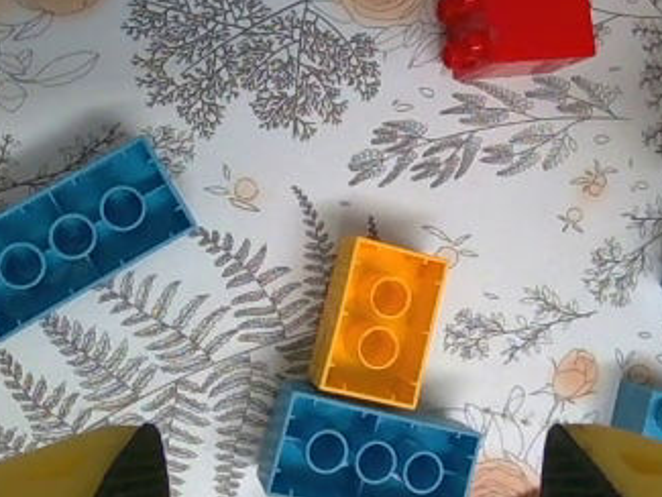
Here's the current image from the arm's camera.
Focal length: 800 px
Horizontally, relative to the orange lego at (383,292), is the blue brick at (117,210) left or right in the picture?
left
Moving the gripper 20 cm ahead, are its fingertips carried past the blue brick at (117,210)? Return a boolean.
true
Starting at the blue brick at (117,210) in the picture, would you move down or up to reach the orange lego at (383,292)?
down
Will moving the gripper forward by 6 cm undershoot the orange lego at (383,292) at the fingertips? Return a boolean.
true
